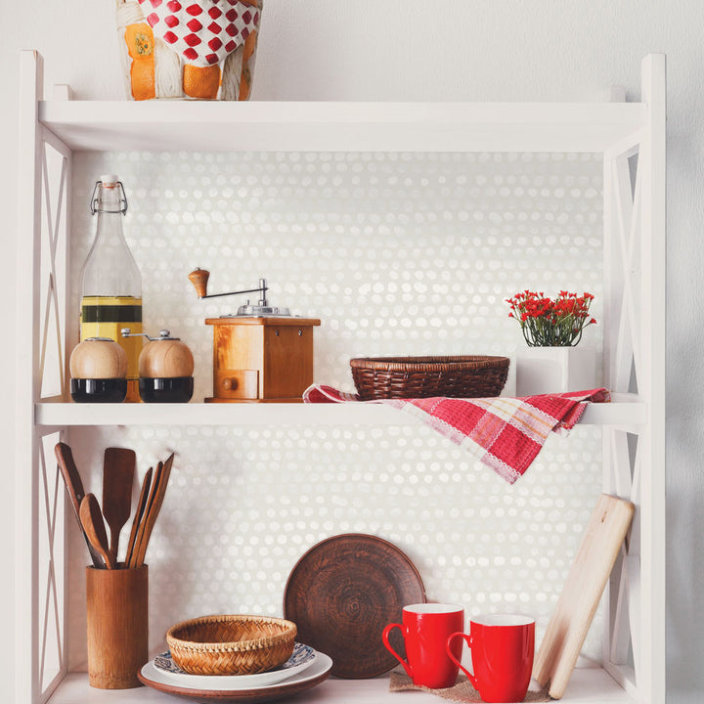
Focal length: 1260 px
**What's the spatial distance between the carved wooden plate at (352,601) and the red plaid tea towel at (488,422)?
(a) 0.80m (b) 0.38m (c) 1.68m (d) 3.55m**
b

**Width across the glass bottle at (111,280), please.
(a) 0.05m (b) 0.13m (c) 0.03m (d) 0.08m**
d

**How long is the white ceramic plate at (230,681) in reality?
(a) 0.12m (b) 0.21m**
b

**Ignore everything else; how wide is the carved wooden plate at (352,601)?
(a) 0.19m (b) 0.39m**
a

